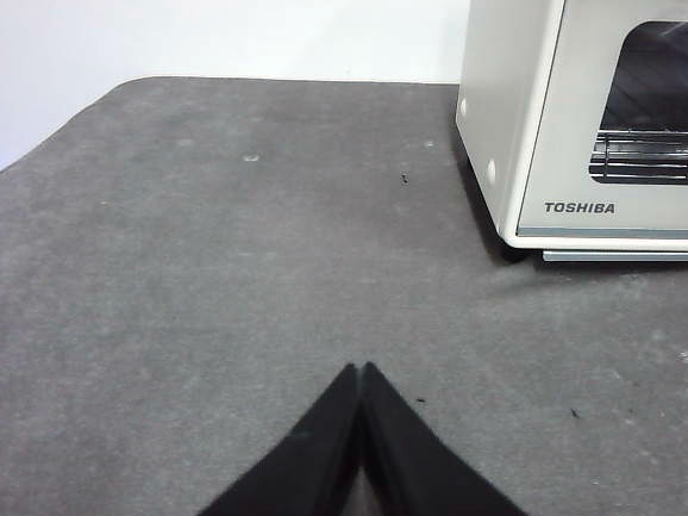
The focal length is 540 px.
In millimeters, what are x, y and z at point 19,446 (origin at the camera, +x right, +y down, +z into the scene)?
(-145, 84, 249)

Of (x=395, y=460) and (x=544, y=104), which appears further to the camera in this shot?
(x=544, y=104)

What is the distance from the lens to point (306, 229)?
0.401 m

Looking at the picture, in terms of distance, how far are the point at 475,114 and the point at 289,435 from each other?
14.46 inches

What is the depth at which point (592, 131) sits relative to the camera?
0.958 ft

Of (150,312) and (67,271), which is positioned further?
(67,271)

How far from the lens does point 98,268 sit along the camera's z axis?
0.361m

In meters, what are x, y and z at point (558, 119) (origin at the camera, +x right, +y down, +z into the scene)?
(0.116, -0.075, 0.289)

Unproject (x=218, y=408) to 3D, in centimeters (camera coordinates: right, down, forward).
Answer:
(-6.1, 7.3, 26.7)

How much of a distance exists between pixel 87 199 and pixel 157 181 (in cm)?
5.6

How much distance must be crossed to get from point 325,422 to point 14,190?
45.4 cm

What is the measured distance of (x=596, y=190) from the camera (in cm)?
31.3

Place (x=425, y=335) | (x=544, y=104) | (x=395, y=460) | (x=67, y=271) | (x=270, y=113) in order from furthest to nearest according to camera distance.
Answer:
(x=270, y=113) > (x=67, y=271) > (x=425, y=335) > (x=544, y=104) > (x=395, y=460)

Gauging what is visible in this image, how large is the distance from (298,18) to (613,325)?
1.692ft

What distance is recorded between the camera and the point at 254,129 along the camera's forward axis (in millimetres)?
567

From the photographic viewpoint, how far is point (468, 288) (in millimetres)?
342

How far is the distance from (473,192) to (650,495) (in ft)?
0.895

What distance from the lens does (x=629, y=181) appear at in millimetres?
310

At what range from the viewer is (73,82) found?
0.696 meters

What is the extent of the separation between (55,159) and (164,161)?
0.099m

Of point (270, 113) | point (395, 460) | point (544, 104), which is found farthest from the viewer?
point (270, 113)

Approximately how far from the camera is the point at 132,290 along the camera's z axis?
0.343 m

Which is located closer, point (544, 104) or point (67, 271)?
point (544, 104)
